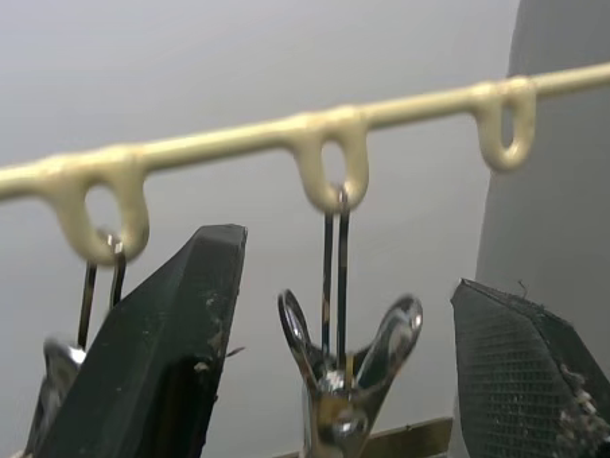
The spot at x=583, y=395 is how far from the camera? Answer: 2.7 inches
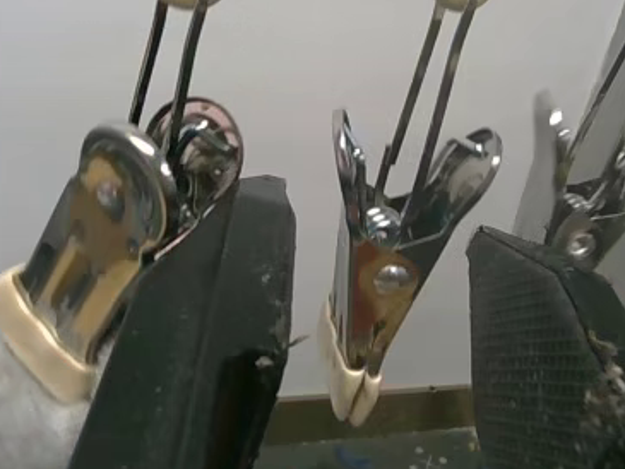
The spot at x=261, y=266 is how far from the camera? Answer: 2.9 inches
